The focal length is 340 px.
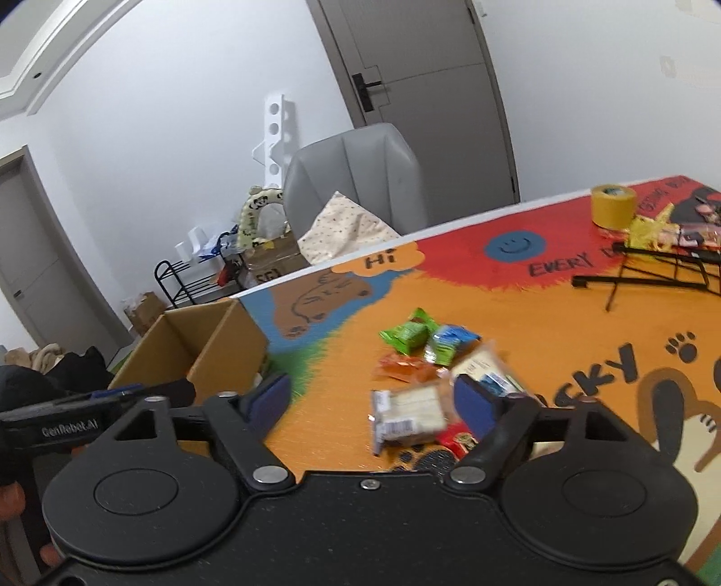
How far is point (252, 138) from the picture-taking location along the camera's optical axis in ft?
5.740

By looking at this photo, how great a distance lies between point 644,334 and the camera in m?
0.262

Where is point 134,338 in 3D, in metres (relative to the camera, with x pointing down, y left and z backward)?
(0.356, 2.078, -2.447)

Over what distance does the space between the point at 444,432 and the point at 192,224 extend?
2.269 meters

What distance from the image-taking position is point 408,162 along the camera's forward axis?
0.948m

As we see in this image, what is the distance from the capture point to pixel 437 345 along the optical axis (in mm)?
331

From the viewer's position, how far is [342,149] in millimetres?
1064

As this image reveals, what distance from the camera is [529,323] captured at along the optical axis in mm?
339

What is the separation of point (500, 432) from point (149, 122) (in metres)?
2.425

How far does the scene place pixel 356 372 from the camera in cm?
37.2

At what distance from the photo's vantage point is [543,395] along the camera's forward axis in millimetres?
265

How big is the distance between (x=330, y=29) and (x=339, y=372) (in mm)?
1874

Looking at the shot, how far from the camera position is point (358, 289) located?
0.511 m

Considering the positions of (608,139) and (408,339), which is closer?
(408,339)

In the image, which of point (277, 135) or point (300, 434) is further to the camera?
point (277, 135)

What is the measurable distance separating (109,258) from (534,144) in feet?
10.106

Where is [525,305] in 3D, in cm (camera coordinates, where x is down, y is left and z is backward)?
(0.9, -18.1, -36.4)

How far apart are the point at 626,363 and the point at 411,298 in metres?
0.282

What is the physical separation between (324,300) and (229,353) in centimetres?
20.0

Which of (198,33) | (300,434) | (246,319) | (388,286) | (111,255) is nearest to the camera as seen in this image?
(300,434)

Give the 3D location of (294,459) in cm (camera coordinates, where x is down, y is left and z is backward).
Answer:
(15.6, 7.4, -29.6)

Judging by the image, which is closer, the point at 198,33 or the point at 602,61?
the point at 602,61

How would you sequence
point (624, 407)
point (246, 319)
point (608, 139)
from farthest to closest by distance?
point (608, 139)
point (246, 319)
point (624, 407)
